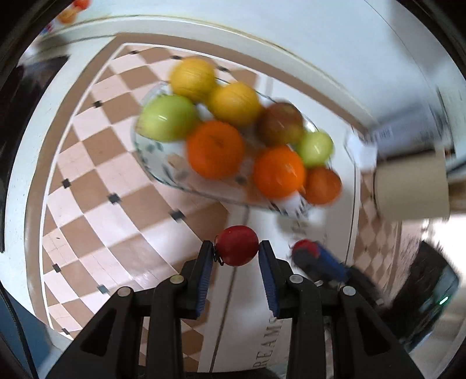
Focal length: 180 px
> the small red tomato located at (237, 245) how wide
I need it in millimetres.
29 mm
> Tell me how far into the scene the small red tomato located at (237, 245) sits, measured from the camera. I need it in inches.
5 in
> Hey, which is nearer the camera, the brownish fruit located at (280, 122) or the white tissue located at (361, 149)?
the brownish fruit
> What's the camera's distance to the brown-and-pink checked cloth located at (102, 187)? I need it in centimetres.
18 cm
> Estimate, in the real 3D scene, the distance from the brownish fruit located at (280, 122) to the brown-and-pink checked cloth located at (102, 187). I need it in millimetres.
231 mm
